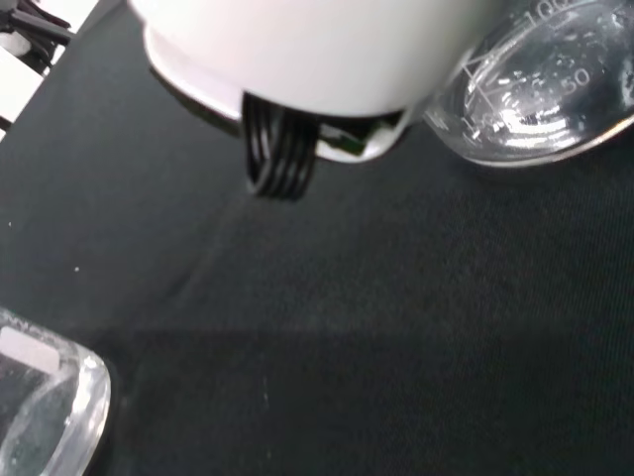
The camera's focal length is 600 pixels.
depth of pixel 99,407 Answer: 7.8 in
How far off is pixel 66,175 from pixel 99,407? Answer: 9.3 in
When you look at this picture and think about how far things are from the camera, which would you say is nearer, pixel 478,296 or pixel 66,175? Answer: pixel 478,296
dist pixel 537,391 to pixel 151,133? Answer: 10.6 in
